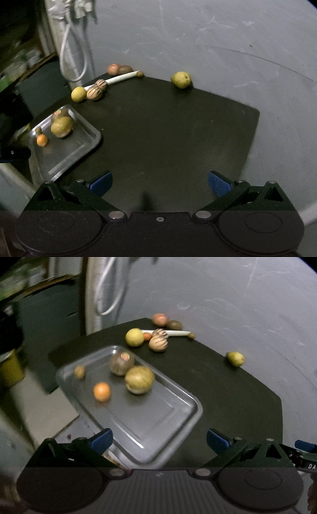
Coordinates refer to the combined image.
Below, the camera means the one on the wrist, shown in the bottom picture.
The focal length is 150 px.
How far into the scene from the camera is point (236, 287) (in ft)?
1.187

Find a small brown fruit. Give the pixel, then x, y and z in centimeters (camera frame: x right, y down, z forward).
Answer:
(80, 372), at (-18.3, -4.9, 29.3)

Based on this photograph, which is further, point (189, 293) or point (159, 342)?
point (189, 293)

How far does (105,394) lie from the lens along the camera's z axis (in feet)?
0.885

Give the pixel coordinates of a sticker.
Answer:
(125, 356)

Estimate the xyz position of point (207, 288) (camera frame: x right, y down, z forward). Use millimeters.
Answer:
(173, -393, 422)

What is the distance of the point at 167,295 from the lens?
52.6 centimetres

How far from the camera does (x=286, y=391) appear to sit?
1.440ft

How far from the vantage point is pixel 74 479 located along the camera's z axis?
0.047 meters

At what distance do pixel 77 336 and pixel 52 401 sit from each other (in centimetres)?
60.0

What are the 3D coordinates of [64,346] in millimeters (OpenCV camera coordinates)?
(-305, -149, 374)

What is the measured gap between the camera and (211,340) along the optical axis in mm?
539

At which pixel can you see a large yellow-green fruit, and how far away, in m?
[139, 379], 0.283 m

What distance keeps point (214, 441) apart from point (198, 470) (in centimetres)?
7.3

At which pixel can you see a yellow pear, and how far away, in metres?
[235, 359], 0.475 metres

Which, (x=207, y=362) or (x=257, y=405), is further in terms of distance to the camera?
(x=207, y=362)

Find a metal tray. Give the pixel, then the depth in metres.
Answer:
(158, 427), 0.275 metres

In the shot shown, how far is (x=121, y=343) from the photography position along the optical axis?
1.445ft

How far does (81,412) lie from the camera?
0.239m

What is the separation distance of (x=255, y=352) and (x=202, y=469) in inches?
21.82

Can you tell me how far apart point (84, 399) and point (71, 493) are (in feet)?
0.890

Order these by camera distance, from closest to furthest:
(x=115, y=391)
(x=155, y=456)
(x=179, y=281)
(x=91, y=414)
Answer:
(x=155, y=456) < (x=91, y=414) < (x=115, y=391) < (x=179, y=281)
